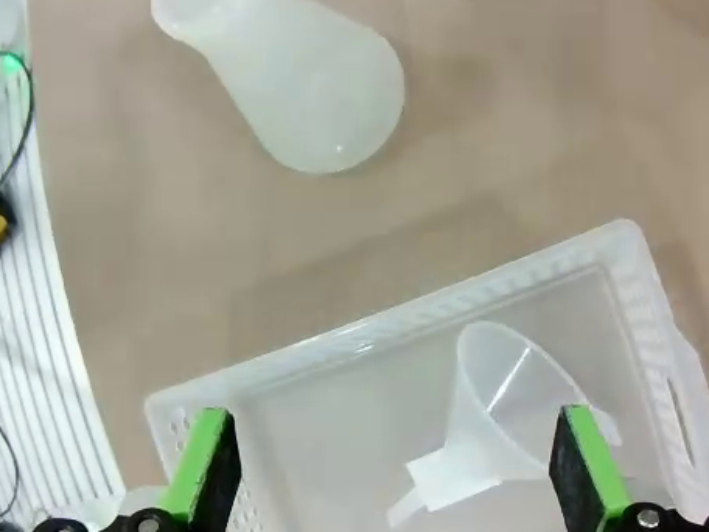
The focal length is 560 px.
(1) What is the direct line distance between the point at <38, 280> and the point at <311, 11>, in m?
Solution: 0.549 metres.
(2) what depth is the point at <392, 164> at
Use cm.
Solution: 35.2 centimetres.
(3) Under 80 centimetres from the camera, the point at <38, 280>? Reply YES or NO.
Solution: YES.
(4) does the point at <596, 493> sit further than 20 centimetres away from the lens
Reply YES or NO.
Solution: NO.
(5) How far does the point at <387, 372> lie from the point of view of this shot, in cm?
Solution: 34.6 centimetres.
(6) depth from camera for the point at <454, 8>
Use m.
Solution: 0.343 metres.
